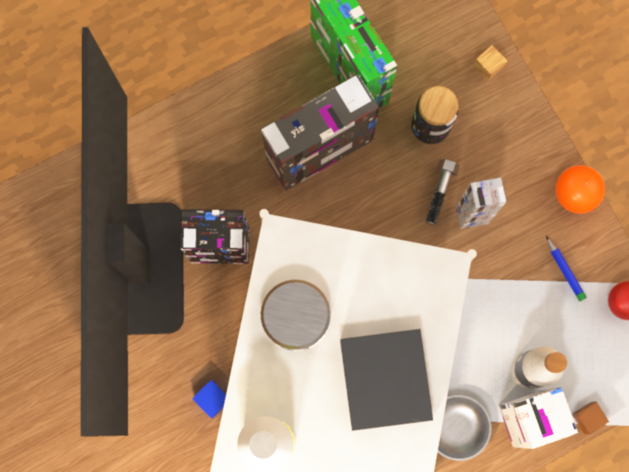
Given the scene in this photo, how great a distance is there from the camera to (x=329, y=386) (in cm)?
144.0

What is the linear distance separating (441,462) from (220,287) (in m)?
0.46

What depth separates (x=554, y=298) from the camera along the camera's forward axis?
6.430 ft

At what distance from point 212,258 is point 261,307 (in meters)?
0.50

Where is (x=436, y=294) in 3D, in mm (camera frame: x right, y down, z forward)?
(151, 72, 1458)

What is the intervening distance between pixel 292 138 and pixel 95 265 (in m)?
0.38

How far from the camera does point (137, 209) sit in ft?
6.49

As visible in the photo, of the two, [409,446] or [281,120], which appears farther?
[281,120]

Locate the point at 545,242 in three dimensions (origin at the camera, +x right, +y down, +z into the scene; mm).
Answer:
(387, 11, 1978)

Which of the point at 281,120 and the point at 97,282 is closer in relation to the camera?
the point at 97,282

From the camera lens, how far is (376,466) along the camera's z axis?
1424 mm

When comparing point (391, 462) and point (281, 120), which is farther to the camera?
point (281, 120)

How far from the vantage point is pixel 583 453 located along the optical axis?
2.76 metres

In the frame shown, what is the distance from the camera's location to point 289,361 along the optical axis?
1.45 meters

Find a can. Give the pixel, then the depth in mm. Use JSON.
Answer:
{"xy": [296, 315], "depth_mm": 1419}

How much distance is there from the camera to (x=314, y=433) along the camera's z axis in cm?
143.1

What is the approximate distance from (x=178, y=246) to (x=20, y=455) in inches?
16.74

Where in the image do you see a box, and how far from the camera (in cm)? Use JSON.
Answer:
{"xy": [321, 132], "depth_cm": 179.5}

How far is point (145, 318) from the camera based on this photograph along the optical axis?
1.95m
